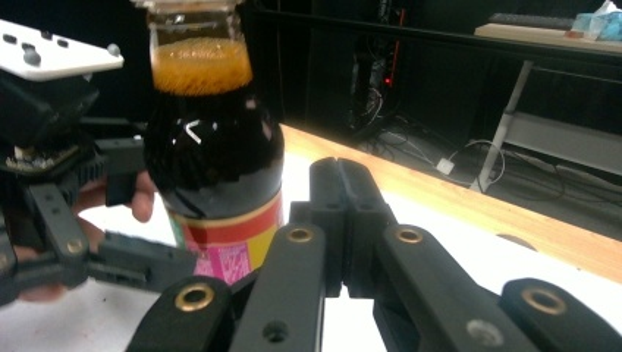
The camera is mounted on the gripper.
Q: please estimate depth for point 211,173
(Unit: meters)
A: 0.127
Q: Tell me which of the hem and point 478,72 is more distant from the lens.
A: Not found
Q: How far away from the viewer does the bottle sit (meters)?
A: 0.125
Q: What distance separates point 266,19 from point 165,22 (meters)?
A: 1.246
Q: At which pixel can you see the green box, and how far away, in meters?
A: Green box not found
